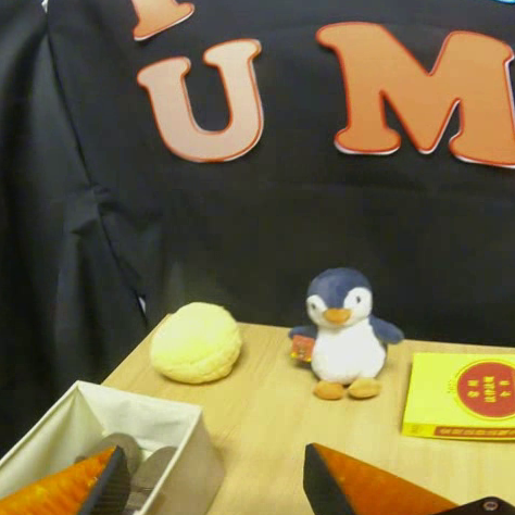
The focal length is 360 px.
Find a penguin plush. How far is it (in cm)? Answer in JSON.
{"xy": [353, 336], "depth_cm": 51.4}
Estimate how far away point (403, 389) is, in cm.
52.6
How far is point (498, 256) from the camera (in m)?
0.517
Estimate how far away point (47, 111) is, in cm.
79.1
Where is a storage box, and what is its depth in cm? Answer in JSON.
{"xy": [98, 412], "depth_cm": 44.8}
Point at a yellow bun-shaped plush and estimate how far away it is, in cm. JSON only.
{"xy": [193, 350], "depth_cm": 58.8}
